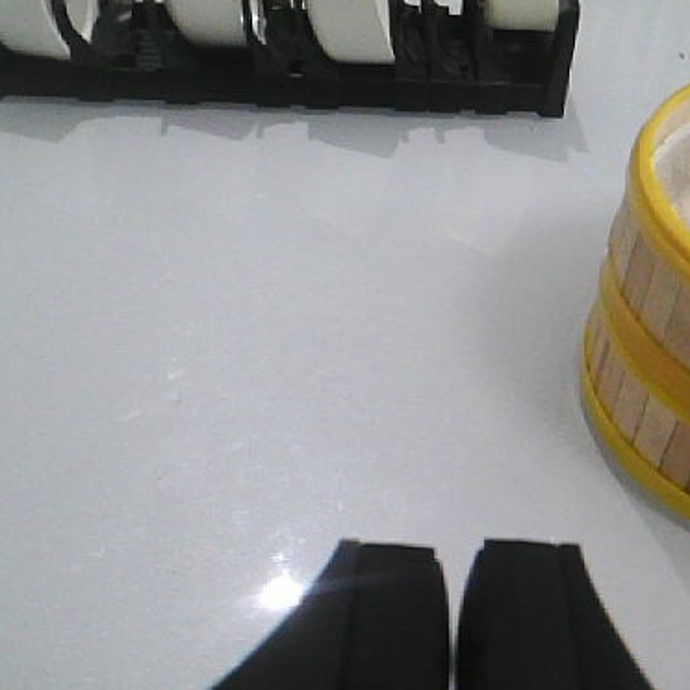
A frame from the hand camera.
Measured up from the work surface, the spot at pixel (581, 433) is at 0 mm.
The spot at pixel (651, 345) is 73 mm above the work surface.
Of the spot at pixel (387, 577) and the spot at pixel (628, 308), the spot at pixel (628, 308) is lower.
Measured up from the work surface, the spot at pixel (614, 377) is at 38 mm.
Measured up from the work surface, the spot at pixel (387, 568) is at 238 mm.
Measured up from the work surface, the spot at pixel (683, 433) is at 46 mm.
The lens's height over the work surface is 330 mm.
